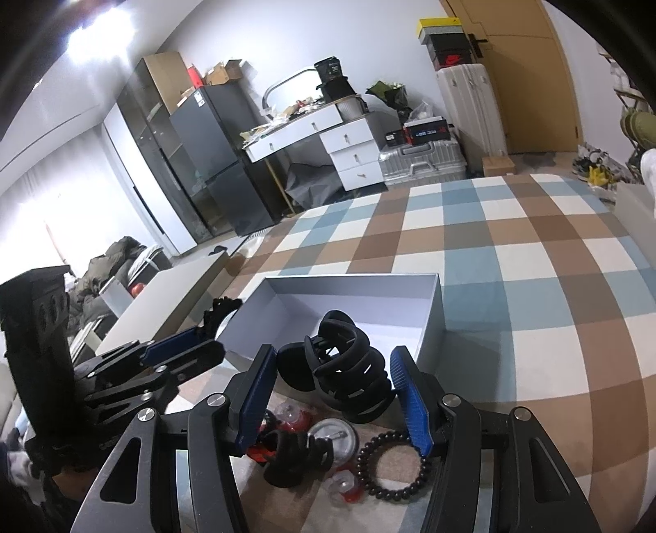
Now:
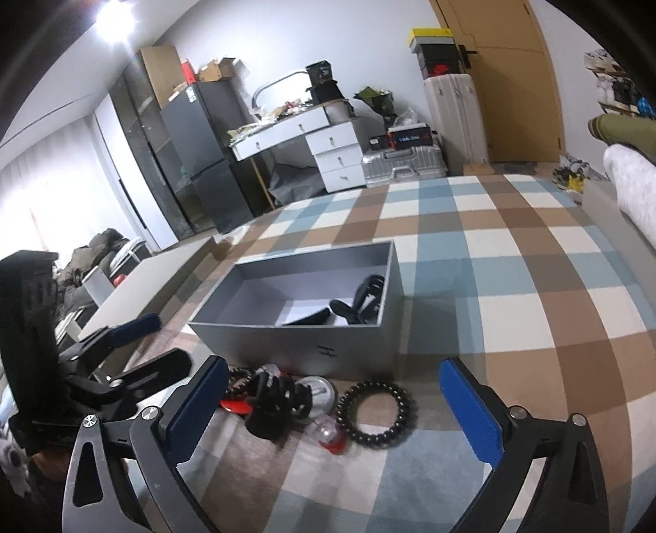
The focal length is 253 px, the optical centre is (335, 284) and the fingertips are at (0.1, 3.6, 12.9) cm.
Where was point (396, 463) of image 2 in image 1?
[414, 518]
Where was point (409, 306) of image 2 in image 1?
[449, 341]
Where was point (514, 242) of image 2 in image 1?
[548, 260]
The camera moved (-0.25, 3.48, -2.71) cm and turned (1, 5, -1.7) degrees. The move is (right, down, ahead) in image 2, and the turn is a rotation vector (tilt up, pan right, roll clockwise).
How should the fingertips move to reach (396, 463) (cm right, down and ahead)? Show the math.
In image 1: (414, 518)
Lens distortion: too large to triangulate
Depth by eye ≈ 12.9 cm
Right of the camera ≈ 3.9 cm
Down from the camera ≈ 11.4 cm
Offset = (right, down, depth) - fingertips = (3.9, 11.4, 12.9) - (0.1, 3.6, 12.9) = (3.8, 7.8, 0.0) cm
Between the fingers? no
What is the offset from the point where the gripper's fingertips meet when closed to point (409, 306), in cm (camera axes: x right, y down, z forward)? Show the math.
In image 1: (449, 341)
Lens distortion: too large to triangulate
Depth by eye ≈ 23.4 cm
Right of the camera ≈ 7.1 cm
Down from the camera ≈ 2.0 cm
Offset = (right, down, depth) - fingertips = (7.1, 2.0, 23.4) - (0.1, 3.6, 12.9) = (7.0, -1.6, 10.5) cm
Between the fingers? no
